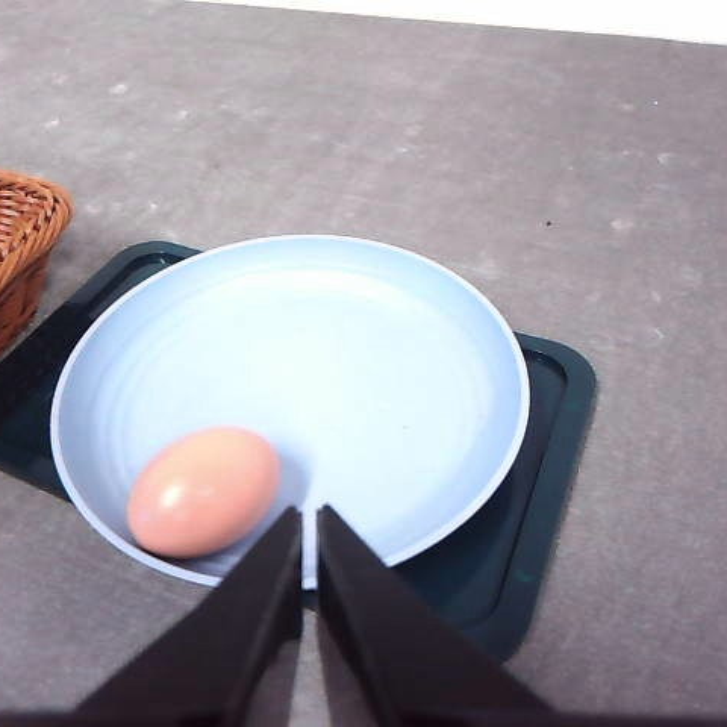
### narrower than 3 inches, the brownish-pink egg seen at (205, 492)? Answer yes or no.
yes

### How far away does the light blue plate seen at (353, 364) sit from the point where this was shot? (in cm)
The light blue plate seen at (353, 364) is at a depth of 32 centimeters.

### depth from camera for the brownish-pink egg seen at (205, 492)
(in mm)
From the lens, the brownish-pink egg seen at (205, 492) is about 240 millimeters away.

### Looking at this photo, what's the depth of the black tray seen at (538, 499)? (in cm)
From where the picture was taken, the black tray seen at (538, 499) is about 27 centimeters away.

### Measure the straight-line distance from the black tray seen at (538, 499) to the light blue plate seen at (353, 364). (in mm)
The vector from the black tray seen at (538, 499) to the light blue plate seen at (353, 364) has a length of 102 millimeters.

